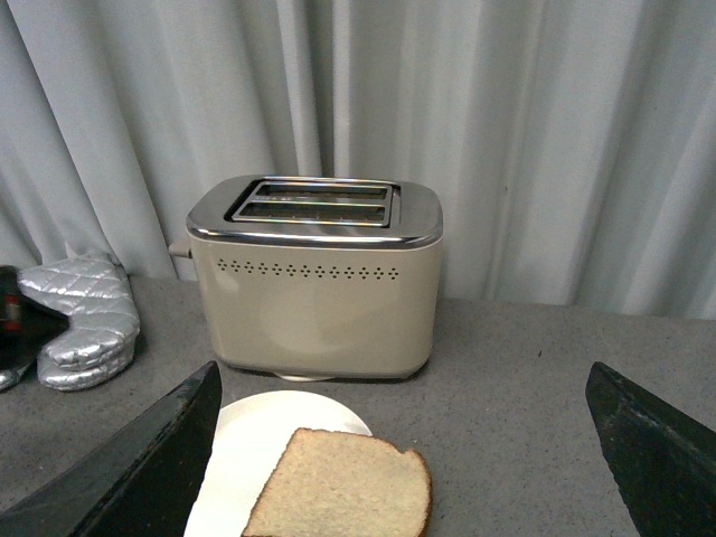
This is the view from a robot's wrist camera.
how much the gripper must go left-right, up-down and front-back for touching the plate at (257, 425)? Tell me briefly.
=> I'd say 10.8 centimeters left, 28.1 centimeters down and 22.9 centimeters forward.
Next target the bread: what gripper-frame move gets the fingertips there? Tell me briefly.
=> It's 2.6 centimeters left, 25.7 centimeters down and 15.0 centimeters forward.
The gripper must shift which way to line up with the toaster, left or right? Tell me briefly.
=> The toaster? left.
Along the tool's pointing axis, how far past the tip is the toaster? Tell me briefly.
=> About 28.1 centimeters along the axis.
